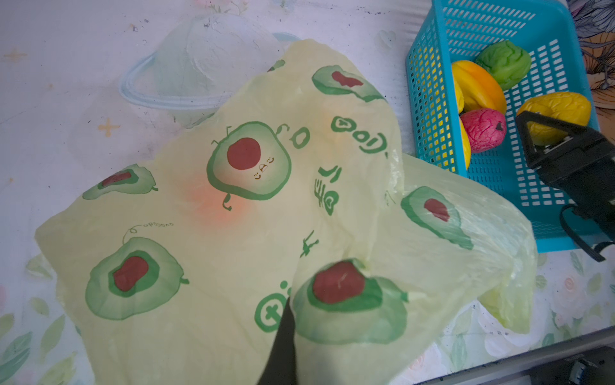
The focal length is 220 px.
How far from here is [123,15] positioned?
30.6 cm

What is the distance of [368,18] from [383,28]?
0.03 m

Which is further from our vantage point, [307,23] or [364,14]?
[364,14]

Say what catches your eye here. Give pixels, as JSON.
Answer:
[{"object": "plastic bag", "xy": [233, 240]}]

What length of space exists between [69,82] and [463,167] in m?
0.51

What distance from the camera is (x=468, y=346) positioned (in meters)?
0.34

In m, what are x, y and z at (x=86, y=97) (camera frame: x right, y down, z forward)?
(-0.278, -0.107, 0.282)

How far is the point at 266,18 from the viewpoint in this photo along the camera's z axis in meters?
0.35

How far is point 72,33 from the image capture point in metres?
0.29

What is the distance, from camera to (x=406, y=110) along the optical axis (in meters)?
0.38

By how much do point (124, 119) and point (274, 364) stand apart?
344mm

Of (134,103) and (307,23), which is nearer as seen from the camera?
(134,103)

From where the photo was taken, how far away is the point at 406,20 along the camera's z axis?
41.2cm

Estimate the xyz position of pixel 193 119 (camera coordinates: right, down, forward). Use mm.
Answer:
(-150, -87, 305)

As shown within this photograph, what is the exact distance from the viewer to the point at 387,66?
0.39 m

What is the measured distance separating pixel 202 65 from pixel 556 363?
0.74 meters

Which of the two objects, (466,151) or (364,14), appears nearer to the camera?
(466,151)

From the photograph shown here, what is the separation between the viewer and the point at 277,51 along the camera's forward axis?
34.7cm
